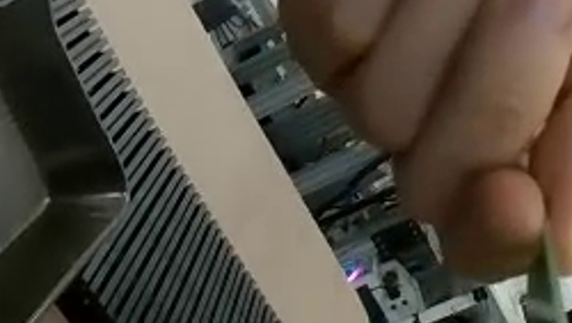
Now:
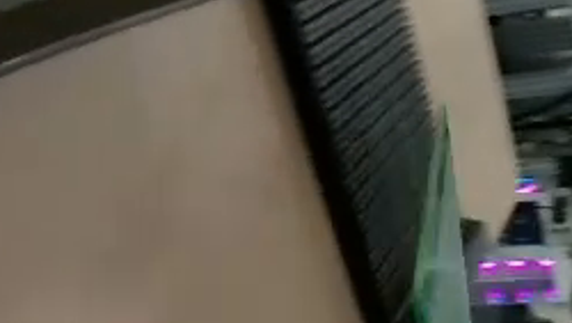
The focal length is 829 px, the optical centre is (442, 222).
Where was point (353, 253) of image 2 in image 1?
out of view
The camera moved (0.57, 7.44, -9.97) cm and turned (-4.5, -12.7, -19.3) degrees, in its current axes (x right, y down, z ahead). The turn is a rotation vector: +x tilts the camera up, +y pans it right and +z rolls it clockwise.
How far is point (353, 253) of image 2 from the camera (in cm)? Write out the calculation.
Same point in image 1: out of view, so can't triangulate
Depth ~ 60.6 cm
